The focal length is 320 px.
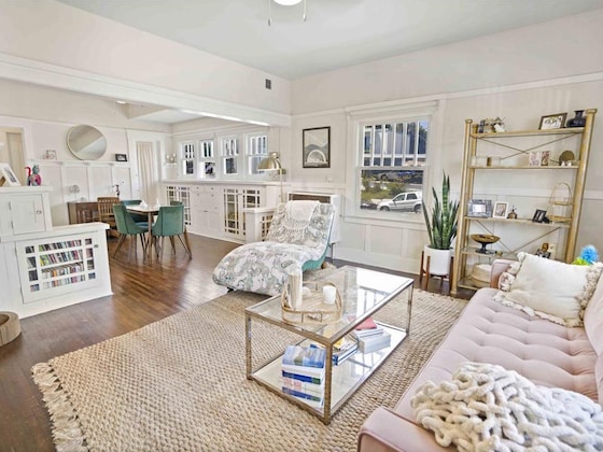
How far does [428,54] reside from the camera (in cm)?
372

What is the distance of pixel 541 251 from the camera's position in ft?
10.3

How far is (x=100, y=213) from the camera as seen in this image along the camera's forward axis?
573 centimetres

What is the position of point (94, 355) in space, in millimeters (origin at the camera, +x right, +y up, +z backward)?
(-1405, -878, -2104)

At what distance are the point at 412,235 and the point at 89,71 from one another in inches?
151

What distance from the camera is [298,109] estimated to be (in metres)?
4.89

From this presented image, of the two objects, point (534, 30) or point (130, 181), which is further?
point (130, 181)

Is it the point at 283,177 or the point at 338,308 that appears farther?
the point at 283,177

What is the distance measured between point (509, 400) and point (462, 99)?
3479mm

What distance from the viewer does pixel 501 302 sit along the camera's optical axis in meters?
2.14

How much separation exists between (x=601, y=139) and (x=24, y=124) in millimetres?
7635

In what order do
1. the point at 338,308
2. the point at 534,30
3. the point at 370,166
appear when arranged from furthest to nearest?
the point at 370,166
the point at 534,30
the point at 338,308

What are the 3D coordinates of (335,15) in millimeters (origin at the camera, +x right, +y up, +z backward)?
(301, 1900, -2905)

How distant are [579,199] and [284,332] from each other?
8.97 ft

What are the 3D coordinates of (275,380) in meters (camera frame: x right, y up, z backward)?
(-0.16, -0.90, -1.87)

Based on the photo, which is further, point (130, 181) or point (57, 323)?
point (130, 181)

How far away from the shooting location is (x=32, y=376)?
189 centimetres

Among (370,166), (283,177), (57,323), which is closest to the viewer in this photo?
(57,323)

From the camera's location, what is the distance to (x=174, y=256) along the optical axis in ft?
15.1

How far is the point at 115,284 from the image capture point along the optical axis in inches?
136

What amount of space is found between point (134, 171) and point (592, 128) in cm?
713

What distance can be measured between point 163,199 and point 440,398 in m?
7.36

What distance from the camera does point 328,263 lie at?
14.7 feet
